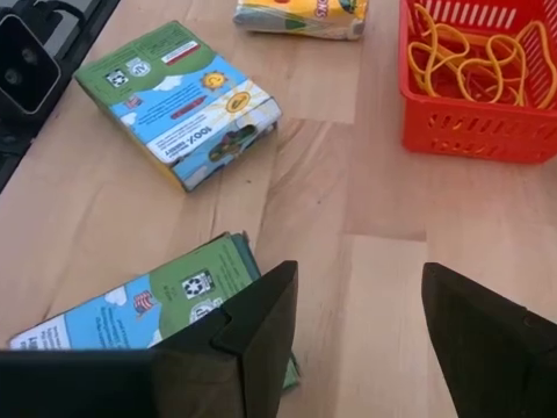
> Align with the small yellow packet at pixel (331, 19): left or right?
left
> Where does the small yellow packet lie vertically with respect to the gripper's line of approach, according to the wrist camera, in inches? Positive means up.
+3.5
> How much approach distance remains between the fingertips and the small yellow packet, in inches?
8.0
